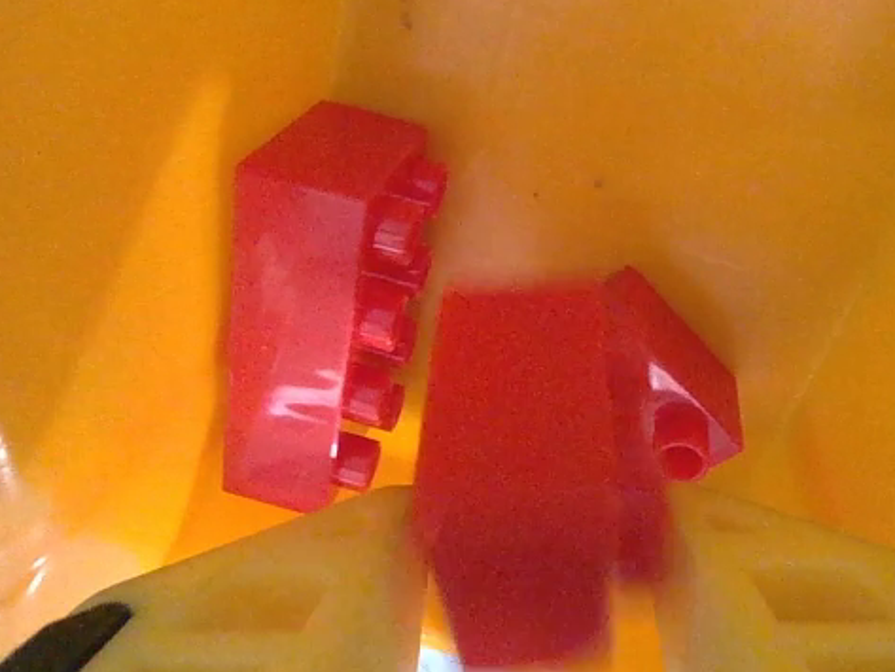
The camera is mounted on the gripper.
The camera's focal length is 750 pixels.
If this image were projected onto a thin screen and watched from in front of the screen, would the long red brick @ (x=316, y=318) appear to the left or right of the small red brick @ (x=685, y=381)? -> left
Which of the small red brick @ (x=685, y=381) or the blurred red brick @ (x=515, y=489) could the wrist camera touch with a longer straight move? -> the small red brick
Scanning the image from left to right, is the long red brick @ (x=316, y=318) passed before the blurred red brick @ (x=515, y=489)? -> yes
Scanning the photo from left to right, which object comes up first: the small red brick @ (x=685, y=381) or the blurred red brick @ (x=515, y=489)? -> the blurred red brick
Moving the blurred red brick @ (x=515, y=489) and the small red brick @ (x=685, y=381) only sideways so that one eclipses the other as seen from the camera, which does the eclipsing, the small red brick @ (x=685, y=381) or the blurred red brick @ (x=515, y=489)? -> the blurred red brick
